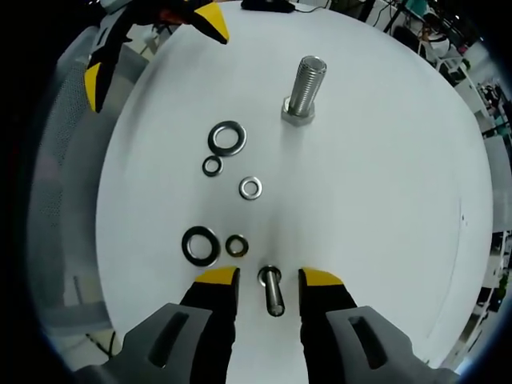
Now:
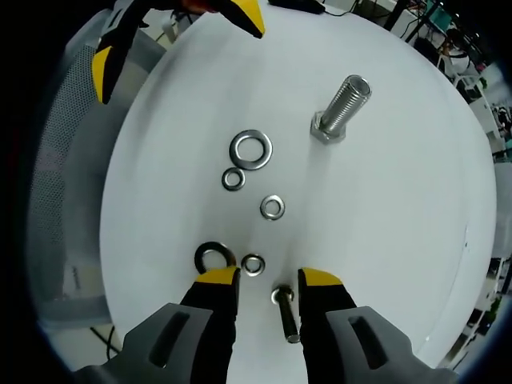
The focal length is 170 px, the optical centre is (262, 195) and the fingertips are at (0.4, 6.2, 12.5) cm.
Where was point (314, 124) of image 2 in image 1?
[283, 109]
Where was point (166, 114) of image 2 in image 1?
[151, 117]
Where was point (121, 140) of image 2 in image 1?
[112, 146]
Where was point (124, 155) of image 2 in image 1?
[116, 158]
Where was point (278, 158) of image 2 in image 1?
[253, 143]
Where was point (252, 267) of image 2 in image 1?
[236, 249]
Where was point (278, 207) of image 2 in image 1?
[255, 187]
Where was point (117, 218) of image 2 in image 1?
[112, 219]
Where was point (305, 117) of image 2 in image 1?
[276, 105]
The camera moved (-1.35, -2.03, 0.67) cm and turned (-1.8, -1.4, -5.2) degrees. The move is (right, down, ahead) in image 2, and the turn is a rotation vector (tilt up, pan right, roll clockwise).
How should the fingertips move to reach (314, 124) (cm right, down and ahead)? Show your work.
In image 1: (283, 109)
Lens distortion: small
With the camera's turn undone = (283, 109) rotated by (1.8, 1.4, 5.2) degrees = (296, 104)
Parallax in y = 104 − 124 = -20 px
Pixels from centre = 104 − 195 = -91 px
Depth = (focal length × move down − pixels from centre × move ahead) ÷ parallax = (170 × (-2.03) − (-91) × 0.67) ÷ (-20) = (-345.1 − (-60.97)) ÷ (-20) = -284.13 ÷ (-20) = 14.2 cm
Right of the camera ≈ 4.8 cm
Down from the camera ≈ -6.6 cm
Offset = (right, down, depth) − fingertips = (4.8, -6.6, 14.2) − (0.4, 6.2, 12.5) = (4.4, -12.8, 1.7) cm
Is that point where the fingertips would close? no
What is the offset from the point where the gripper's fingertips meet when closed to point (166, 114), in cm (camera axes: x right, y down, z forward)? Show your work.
In image 1: (151, 117)
Lens distortion: too large to triangulate
Depth by eye ≈ 14.3 cm
Right of the camera ≈ -10.1 cm
Down from the camera ≈ -8.6 cm
Offset = (right, down, depth) − fingertips = (-10.1, -8.6, 14.3) − (0.4, 6.2, 12.5) = (-10.5, -14.8, 1.8) cm
Is that point where the fingertips would close? no
